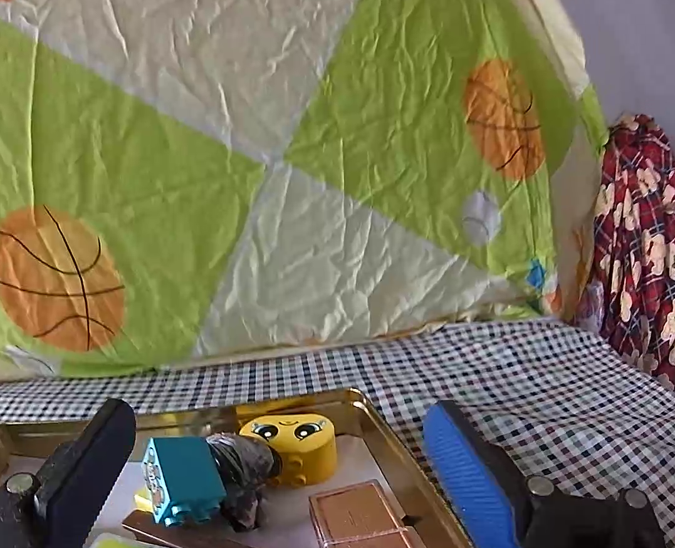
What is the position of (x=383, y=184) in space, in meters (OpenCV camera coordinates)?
(0.051, -0.096, 0.407)

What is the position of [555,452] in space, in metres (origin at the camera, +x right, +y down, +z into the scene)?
(0.172, 0.130, 0.237)

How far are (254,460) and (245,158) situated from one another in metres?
0.276

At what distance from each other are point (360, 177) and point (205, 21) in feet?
0.766

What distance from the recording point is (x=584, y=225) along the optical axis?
564 mm

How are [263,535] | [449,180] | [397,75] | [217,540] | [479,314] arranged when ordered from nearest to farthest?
[217,540] → [263,535] → [397,75] → [449,180] → [479,314]

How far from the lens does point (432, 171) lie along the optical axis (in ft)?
1.389

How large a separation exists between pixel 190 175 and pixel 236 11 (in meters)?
0.187

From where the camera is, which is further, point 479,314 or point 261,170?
point 479,314

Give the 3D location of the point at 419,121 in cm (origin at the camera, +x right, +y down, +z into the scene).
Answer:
(9.7, -17.2, 40.8)

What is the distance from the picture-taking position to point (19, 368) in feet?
1.099

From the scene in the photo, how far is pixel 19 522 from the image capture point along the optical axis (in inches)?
1.64

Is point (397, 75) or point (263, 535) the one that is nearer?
point (263, 535)

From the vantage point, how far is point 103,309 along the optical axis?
1.094 feet

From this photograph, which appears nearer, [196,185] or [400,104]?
[196,185]

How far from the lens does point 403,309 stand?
0.442 meters

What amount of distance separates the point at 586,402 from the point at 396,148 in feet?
1.061

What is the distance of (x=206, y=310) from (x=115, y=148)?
0.616 ft

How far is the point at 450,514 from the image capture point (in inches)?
5.65

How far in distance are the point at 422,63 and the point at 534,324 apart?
0.338m

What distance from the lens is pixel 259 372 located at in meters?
0.393

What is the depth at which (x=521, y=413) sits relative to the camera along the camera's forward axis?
29.3 cm

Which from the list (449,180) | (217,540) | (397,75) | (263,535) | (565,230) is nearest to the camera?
(217,540)
